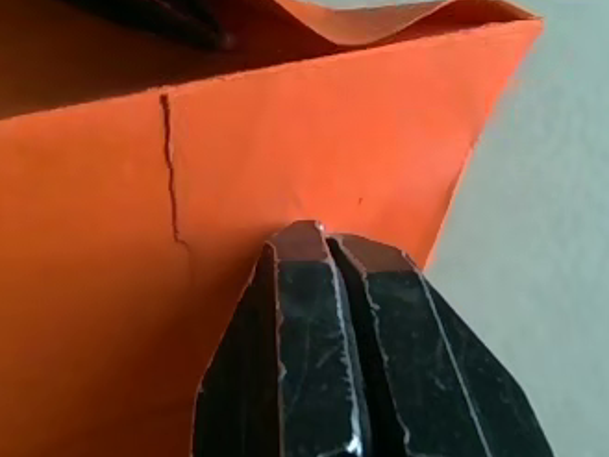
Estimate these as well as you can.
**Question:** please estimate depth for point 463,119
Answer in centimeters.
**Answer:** 12.2

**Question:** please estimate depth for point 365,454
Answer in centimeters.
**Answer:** 6.2

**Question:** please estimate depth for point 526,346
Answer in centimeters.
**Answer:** 11.1

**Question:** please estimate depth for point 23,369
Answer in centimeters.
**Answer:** 8.2

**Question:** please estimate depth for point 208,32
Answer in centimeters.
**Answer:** 12.0

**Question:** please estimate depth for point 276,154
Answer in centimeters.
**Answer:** 10.2

